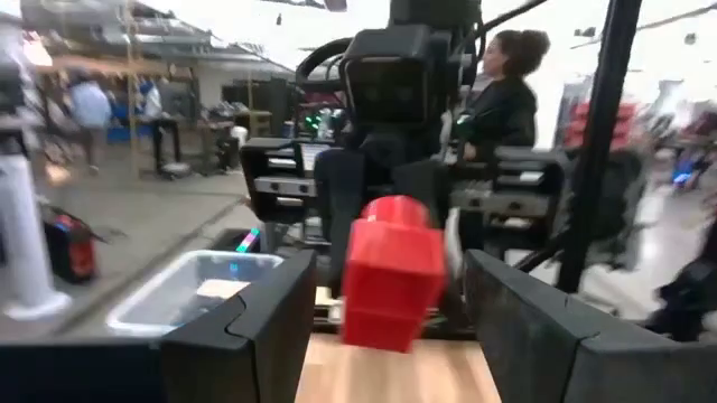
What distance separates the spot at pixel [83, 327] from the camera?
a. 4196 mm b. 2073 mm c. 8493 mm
b
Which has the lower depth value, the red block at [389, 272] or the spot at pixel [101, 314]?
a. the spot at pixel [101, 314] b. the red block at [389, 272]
b
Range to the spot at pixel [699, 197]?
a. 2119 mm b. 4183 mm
b
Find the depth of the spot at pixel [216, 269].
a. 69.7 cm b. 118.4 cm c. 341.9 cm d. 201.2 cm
a
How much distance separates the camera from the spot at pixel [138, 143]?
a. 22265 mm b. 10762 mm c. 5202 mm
c
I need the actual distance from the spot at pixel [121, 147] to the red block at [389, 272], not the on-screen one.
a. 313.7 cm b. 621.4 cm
b
